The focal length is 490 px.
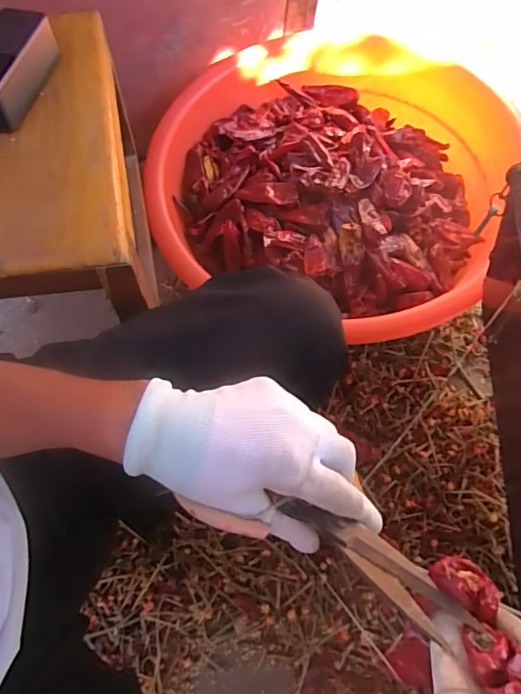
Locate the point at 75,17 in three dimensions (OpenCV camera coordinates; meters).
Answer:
(-0.216, -0.385, 0.554)

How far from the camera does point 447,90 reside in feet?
2.781

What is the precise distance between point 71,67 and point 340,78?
52.9 cm

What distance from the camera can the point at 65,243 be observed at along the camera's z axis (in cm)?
43.4

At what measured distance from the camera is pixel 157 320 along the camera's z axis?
422 mm

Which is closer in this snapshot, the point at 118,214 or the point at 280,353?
the point at 280,353

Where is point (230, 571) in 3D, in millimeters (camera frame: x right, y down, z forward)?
(-41, 300, 673)

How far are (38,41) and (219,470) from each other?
474 mm

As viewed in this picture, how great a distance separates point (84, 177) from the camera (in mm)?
458

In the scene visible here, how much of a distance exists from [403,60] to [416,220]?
31.3 centimetres

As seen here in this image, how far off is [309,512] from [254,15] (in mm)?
859

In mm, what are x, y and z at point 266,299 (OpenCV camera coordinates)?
(5, -39, 393)

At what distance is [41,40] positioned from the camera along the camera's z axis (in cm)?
48.5

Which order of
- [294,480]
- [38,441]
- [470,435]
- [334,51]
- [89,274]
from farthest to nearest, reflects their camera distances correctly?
[334,51], [470,435], [89,274], [38,441], [294,480]

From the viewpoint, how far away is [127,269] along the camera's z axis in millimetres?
442

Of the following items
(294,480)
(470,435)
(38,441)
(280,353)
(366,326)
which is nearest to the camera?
(294,480)

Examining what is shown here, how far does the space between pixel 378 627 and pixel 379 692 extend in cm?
8.4

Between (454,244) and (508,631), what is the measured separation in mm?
601

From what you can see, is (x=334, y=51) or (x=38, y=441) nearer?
(x=38, y=441)

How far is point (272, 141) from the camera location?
830 millimetres

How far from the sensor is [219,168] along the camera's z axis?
0.789 m

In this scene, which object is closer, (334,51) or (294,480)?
(294,480)

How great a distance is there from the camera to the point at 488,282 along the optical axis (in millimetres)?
620
